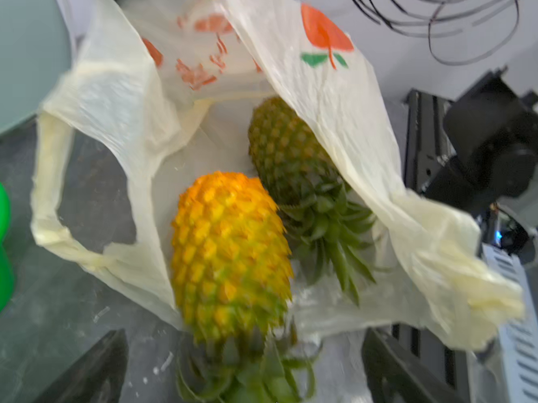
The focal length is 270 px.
[request] how far left or right do the fingers have to go to be in line with the bumpy yellow-brown pineapple at (231, 270)
In m, please. Return JSON. Positive means right.
[reply] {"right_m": -0.009}
[request] How far is the bumpy yellow-brown pineapple at (231, 270) from where the picture was taken (m)? Return JSON.
[reply] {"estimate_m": 0.187}
